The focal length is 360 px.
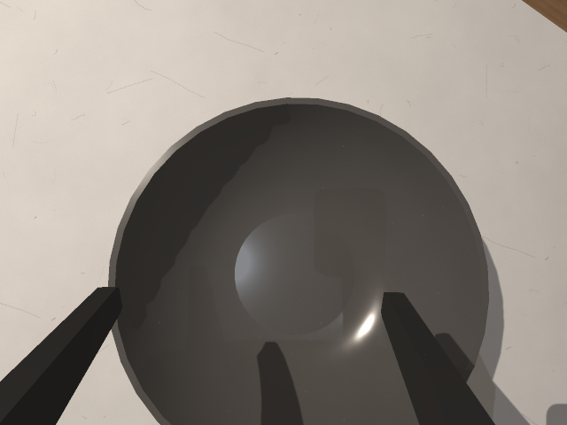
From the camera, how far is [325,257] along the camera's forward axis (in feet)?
0.670

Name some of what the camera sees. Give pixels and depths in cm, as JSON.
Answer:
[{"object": "bowl", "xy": [291, 268], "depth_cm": 20.3}]

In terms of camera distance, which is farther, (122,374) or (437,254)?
(122,374)

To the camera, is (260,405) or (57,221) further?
(57,221)

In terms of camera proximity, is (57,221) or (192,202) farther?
(57,221)

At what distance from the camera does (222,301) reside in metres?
0.199

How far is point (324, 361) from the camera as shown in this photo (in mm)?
194

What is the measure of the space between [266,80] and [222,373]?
6.60 inches

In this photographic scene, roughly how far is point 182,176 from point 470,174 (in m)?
0.167

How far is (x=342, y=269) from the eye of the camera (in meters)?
0.204

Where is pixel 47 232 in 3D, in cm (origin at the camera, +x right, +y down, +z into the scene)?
(-13.6, 1.1, 20.7)

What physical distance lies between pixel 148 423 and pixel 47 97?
0.648ft

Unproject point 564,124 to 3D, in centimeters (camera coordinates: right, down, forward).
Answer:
(17.2, -5.4, 21.9)

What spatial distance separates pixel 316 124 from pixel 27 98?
0.175 metres

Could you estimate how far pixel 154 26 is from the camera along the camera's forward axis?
0.221m

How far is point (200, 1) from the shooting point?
0.223 meters

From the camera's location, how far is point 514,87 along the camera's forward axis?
22.1 centimetres

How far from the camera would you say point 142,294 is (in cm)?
16.9
